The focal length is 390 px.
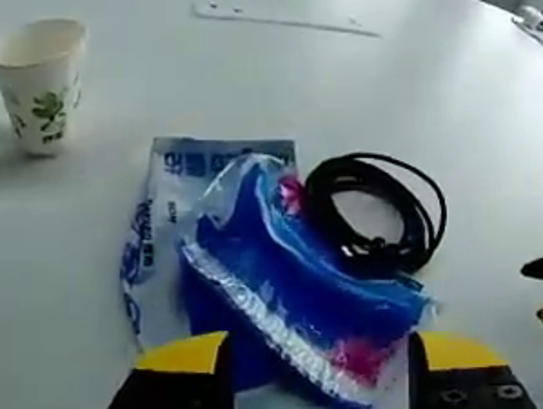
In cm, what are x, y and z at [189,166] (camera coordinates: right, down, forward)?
(-5.4, -2.4, 25.0)

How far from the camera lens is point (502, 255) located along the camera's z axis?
28.0 centimetres

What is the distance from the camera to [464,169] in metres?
0.350

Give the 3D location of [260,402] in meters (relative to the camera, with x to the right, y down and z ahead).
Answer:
(-0.008, 0.095, 0.166)

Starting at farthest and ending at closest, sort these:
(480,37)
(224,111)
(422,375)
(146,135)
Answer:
1. (480,37)
2. (224,111)
3. (146,135)
4. (422,375)

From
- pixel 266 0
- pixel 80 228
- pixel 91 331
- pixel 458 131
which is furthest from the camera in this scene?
pixel 266 0

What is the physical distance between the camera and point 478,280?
257 millimetres

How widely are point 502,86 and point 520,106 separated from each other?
59mm

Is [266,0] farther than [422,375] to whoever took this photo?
Yes

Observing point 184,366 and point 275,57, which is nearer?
point 184,366

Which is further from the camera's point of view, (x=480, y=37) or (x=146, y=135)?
(x=480, y=37)

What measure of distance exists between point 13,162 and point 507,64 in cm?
85.9

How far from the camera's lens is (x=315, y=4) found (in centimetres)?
57.8

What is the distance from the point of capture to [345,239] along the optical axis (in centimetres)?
22.7

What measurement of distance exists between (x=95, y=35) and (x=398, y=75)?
1.244 ft

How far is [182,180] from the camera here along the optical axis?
9.64 inches

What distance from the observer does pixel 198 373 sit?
0.092 meters

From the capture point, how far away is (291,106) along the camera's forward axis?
0.353 metres

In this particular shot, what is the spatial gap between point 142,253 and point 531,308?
0.284 m

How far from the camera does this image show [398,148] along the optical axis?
1.138 ft

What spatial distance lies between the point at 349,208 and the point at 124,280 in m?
0.166

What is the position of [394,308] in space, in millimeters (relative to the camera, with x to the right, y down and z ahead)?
(61, 53, 182)

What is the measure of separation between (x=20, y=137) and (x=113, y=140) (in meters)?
0.074
